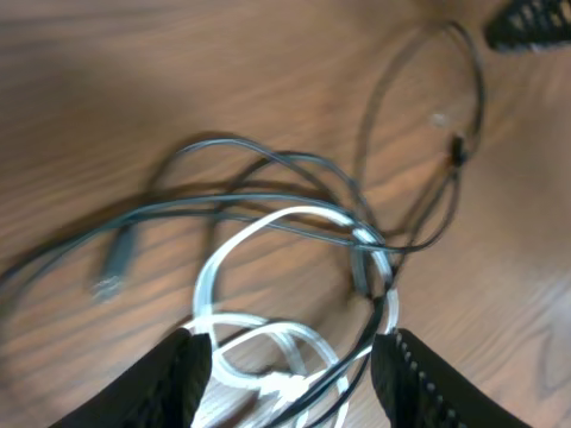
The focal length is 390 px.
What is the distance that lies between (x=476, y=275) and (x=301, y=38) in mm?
245

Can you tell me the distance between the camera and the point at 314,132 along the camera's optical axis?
0.291 metres

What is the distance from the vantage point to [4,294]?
0.204 meters

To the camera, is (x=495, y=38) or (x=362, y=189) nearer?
(x=495, y=38)

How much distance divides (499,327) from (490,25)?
25.1 centimetres

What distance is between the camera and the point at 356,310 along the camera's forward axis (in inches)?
11.04

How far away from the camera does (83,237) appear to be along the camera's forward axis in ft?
0.728

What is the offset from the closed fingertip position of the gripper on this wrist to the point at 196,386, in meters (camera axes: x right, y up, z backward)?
(-0.024, -0.011, -0.005)

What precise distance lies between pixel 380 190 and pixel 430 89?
0.374ft

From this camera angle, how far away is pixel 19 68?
0.224 meters

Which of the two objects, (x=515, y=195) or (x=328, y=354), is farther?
(x=515, y=195)

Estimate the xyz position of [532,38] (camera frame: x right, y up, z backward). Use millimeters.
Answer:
(120, 85, -183)

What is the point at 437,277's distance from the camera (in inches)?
12.32

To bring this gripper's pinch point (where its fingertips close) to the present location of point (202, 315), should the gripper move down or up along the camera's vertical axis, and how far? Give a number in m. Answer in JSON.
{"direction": "down", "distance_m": 0.029}

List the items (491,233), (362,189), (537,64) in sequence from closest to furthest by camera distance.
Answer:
(362,189), (491,233), (537,64)

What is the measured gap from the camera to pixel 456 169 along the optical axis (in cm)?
33.9

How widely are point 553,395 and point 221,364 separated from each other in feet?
1.016

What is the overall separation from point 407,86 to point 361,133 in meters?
0.071

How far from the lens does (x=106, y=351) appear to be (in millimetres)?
218

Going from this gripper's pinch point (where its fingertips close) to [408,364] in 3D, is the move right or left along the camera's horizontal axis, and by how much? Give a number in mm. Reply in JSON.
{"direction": "right", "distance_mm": 25}

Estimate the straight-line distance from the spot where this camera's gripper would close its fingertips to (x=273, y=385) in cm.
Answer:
17.3

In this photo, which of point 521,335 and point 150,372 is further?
point 521,335

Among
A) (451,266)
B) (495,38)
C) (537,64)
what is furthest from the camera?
(537,64)

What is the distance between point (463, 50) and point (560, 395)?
0.335m

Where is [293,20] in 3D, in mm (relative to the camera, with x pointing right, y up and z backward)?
(6, 150, -300)

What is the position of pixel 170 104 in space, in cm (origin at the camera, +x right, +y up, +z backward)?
(-7.5, 7.2, -25.4)

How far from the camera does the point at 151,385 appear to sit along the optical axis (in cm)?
7.0
